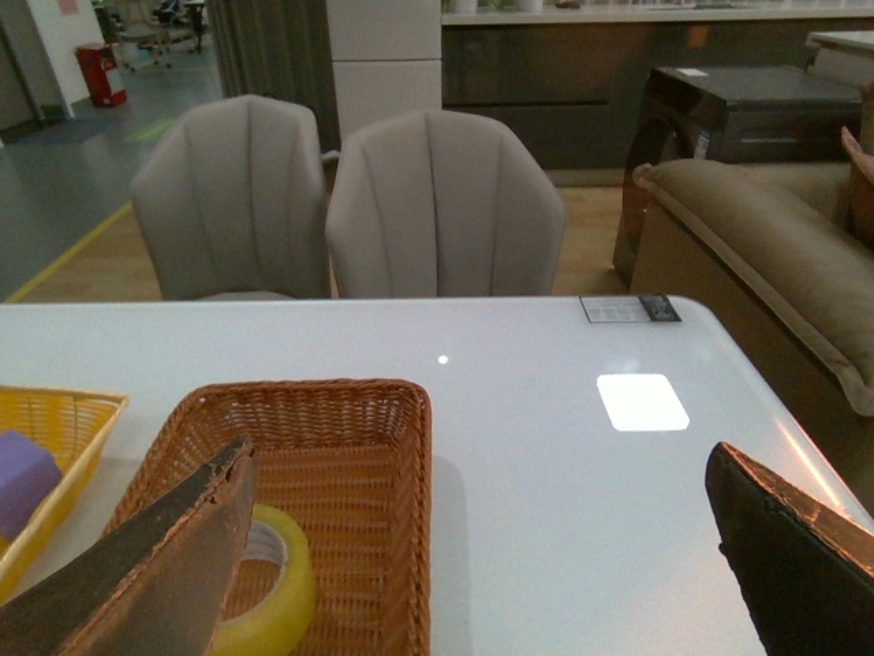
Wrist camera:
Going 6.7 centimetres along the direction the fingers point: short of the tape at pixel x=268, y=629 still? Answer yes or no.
yes
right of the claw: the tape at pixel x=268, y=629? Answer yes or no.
no
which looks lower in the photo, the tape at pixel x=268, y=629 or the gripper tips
the tape at pixel x=268, y=629
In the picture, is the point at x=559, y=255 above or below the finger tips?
above
